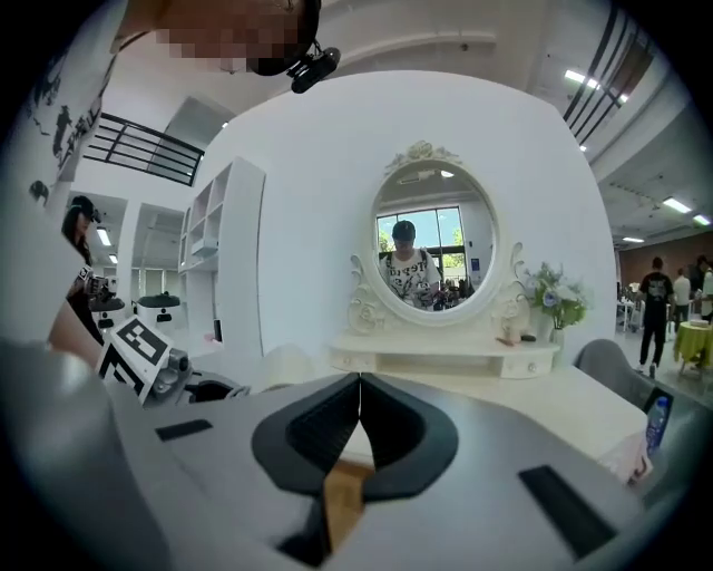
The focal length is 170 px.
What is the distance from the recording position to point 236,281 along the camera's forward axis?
78.1 cm

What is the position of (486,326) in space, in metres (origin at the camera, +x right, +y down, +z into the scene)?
(0.395, 0.116, 0.443)

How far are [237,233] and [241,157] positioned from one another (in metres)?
0.49

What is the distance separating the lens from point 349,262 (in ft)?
2.12

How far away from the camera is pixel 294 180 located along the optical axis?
777 millimetres

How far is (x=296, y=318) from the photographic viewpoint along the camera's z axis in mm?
749

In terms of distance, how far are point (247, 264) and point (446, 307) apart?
0.98 m

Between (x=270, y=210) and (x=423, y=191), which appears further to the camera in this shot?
(x=270, y=210)

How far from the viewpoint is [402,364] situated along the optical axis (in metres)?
0.51

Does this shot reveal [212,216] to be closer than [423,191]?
No

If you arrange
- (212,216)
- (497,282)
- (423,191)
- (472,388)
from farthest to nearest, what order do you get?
(212,216)
(423,191)
(497,282)
(472,388)

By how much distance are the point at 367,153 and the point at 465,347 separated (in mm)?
827

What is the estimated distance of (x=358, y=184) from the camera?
634mm

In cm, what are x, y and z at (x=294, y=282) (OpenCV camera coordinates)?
(-29.9, -2.9, 75.6)

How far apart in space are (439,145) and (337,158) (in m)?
0.46

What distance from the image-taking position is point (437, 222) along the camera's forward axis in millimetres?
536

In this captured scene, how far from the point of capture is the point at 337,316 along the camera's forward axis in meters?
0.67

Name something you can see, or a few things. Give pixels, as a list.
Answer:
- oval scroll-framed mirror (435,241)
